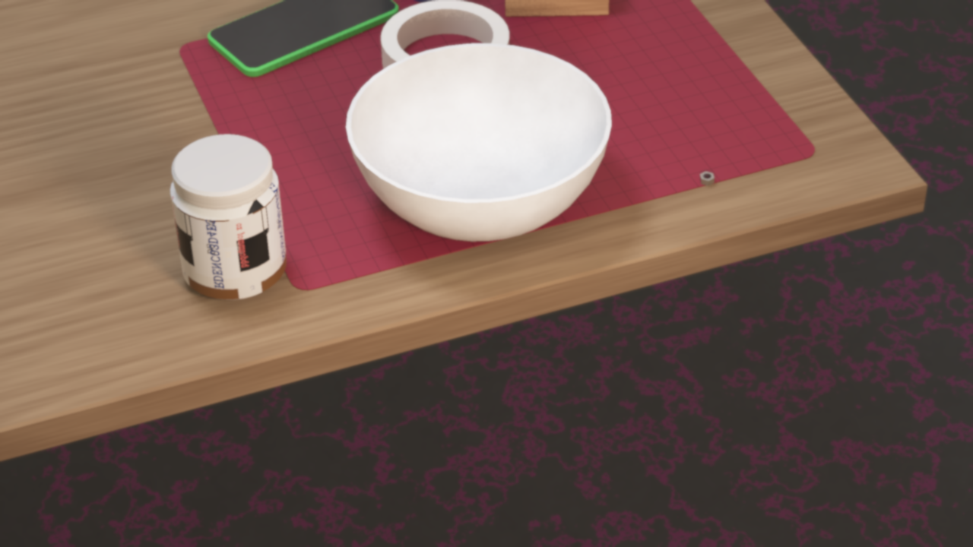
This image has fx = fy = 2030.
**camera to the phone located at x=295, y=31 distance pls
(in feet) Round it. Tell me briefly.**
5 feet, roughly.

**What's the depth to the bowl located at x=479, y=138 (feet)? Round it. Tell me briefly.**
5 feet.

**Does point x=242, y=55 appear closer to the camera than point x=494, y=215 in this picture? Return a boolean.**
false

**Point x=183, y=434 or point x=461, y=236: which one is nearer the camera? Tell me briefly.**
Point x=461, y=236 is closest.

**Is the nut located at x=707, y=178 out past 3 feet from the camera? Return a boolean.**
true

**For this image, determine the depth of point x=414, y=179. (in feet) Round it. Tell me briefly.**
5 feet.

